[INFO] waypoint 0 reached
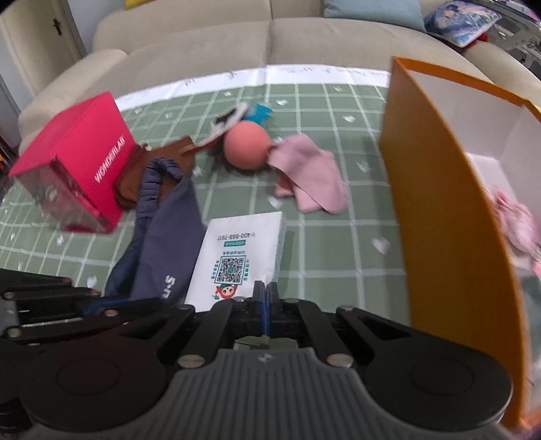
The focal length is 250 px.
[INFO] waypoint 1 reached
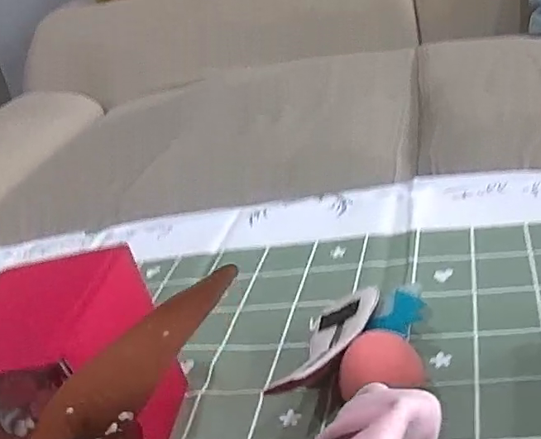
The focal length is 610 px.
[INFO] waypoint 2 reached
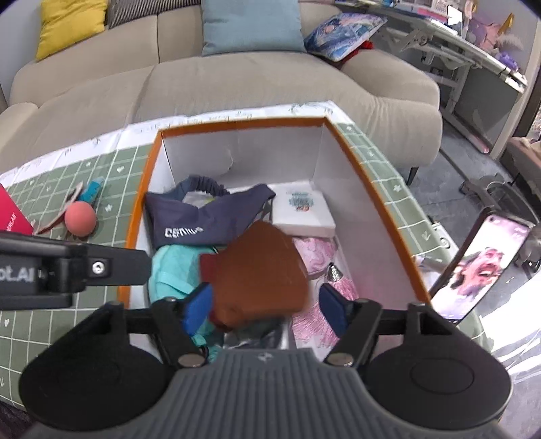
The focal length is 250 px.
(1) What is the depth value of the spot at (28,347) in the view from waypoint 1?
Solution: 31.8 centimeters
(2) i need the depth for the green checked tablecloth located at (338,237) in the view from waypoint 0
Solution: 21.7 centimeters
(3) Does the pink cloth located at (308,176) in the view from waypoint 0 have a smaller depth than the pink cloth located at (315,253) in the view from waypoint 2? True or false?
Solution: true
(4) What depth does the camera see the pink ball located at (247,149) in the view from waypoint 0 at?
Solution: 24.3 centimeters
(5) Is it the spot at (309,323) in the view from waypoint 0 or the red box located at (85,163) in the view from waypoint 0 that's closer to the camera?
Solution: the spot at (309,323) in the view from waypoint 0
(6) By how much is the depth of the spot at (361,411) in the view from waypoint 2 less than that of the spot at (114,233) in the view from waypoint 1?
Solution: 69.1 centimeters
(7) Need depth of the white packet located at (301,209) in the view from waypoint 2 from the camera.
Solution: 29.7 centimeters
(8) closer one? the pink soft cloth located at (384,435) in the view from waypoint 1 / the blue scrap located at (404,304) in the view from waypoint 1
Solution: the pink soft cloth
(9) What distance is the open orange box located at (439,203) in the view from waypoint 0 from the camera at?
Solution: 13.3 centimeters
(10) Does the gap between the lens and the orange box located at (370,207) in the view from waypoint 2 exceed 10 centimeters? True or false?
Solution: true
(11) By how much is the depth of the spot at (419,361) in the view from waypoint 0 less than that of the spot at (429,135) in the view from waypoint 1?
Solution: 69.5 centimeters
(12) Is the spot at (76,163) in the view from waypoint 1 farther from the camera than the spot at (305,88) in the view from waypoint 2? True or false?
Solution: true
